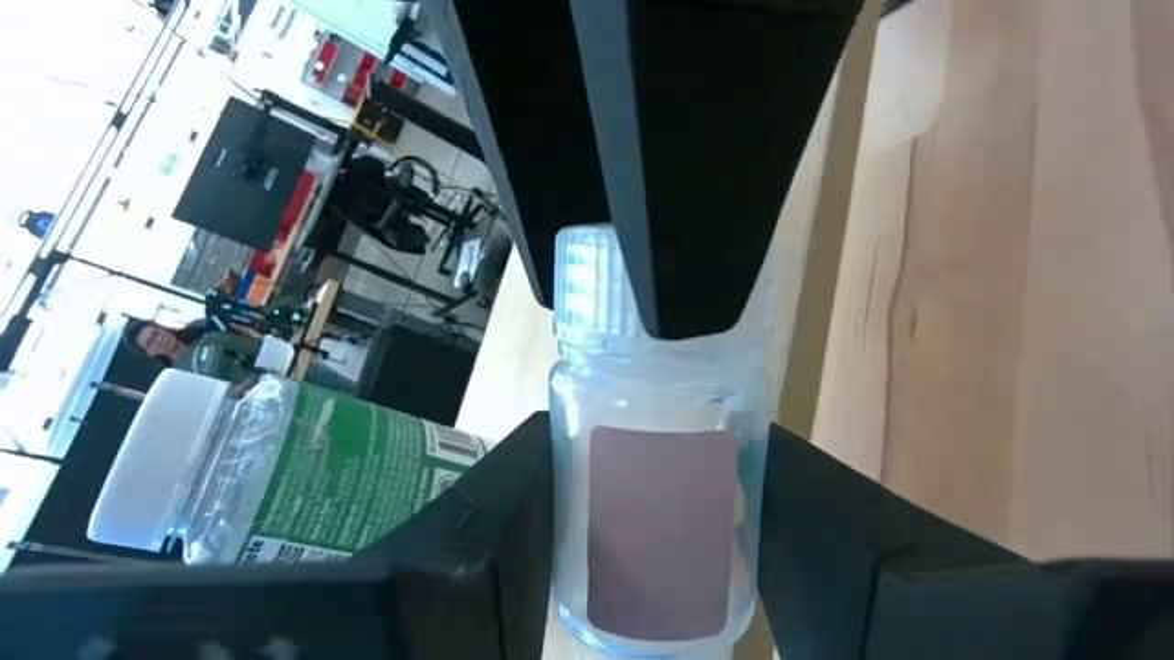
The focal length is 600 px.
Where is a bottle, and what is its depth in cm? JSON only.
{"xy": [657, 402], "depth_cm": 8.0}
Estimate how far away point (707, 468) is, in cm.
8.1
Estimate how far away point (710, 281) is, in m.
0.069
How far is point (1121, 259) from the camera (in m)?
0.212
